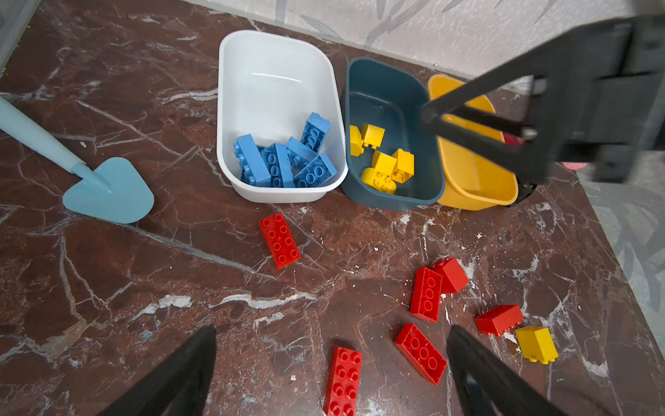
If the pale blue trowel located at (112, 195) is handed over to where the red lego located at (412, 343) sits, which way does it travel in the image, left or right? -> right
If a cloth is pulled across the picture starting from the left edge, which gets covered first: the pale blue trowel located at (112, 195) or the red lego located at (412, 343)? -> the pale blue trowel
